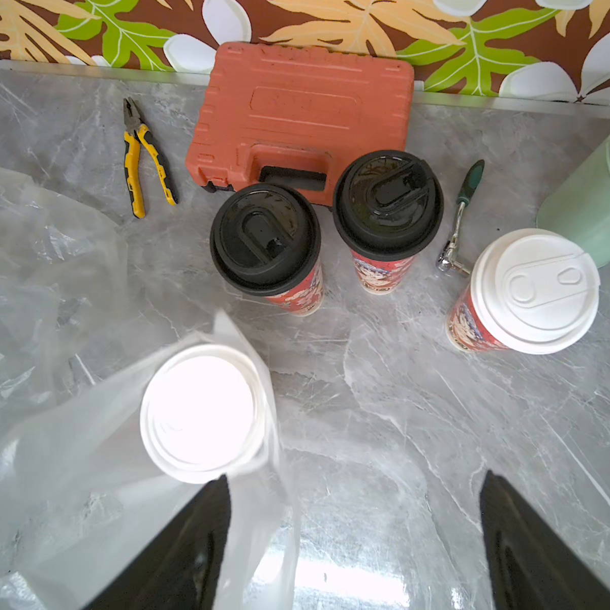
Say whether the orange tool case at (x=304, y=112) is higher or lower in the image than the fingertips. Higher.
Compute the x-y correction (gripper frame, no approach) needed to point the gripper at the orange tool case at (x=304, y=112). Left: 5.7 cm, up: 9.7 cm.
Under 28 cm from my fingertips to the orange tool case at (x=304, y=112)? No.
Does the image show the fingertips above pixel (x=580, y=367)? No.
